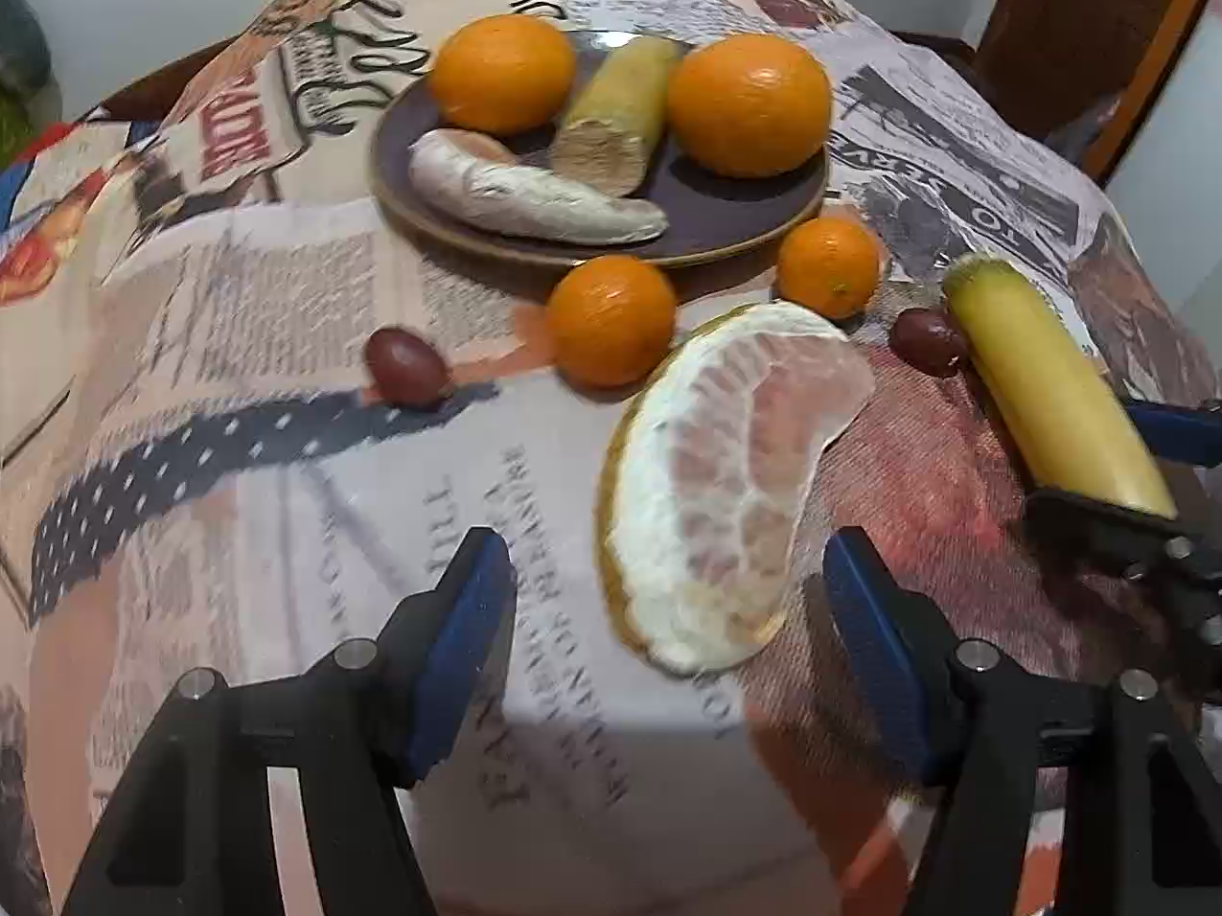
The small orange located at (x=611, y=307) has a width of 35 mm.
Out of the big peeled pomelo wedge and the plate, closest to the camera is the big peeled pomelo wedge.
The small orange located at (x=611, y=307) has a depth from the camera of 155 mm.
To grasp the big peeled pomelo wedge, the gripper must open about 50 mm.
